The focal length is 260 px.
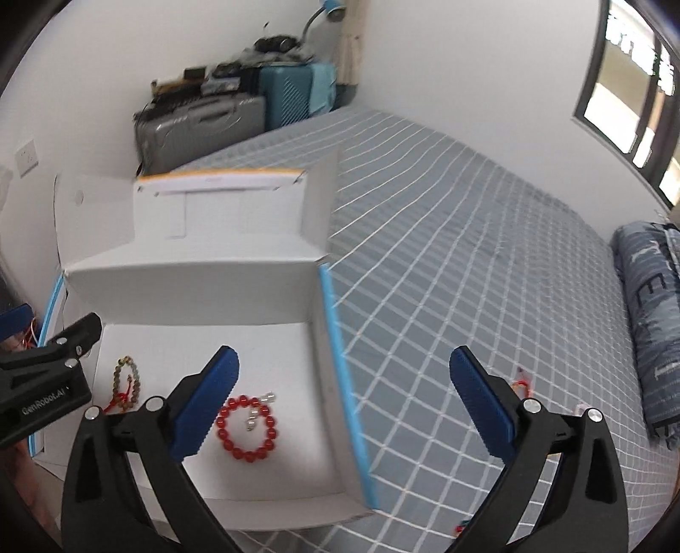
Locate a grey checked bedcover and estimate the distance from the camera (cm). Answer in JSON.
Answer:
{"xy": [446, 255], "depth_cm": 52.4}

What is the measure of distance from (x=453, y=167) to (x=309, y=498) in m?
0.984

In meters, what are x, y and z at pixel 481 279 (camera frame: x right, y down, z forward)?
(0.281, 0.004, 0.498)

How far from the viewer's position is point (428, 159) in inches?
32.80

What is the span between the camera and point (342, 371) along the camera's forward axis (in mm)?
195

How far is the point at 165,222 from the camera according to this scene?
15.44 inches

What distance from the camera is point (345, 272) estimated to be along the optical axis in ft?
1.401

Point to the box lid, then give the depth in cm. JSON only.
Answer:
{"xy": [221, 213], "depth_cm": 42.1}

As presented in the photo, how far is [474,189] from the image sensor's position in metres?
0.780

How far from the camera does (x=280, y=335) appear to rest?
326 millimetres

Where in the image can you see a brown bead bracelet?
(127, 383)

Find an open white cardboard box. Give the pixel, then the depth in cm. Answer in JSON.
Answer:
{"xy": [204, 340], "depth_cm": 29.5}

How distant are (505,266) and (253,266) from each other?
0.562 m

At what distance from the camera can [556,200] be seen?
821mm

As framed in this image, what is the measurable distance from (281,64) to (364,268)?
0.905 metres

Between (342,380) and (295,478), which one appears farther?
(295,478)

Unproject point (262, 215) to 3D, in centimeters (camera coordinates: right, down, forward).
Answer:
(-15.3, -11.2, 44.4)

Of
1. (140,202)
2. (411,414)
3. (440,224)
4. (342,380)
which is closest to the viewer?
(342,380)

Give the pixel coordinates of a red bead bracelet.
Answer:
(246, 428)

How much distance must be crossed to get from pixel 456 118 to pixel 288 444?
121.2 centimetres

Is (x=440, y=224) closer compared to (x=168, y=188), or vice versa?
(x=168, y=188)

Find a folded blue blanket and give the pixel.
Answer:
[654, 340]

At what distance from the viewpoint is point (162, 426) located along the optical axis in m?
0.054
